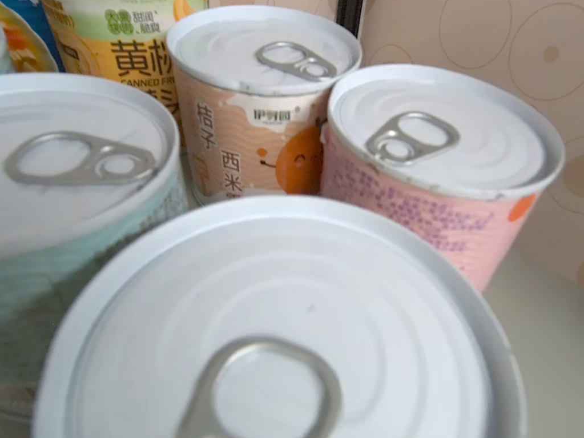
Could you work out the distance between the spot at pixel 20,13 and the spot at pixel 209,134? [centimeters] approx 14.6 cm
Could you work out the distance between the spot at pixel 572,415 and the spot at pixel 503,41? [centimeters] approx 53.2 cm
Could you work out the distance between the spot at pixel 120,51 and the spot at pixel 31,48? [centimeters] approx 9.2 cm
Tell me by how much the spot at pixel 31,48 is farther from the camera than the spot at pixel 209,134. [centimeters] Estimated 8.2 cm.
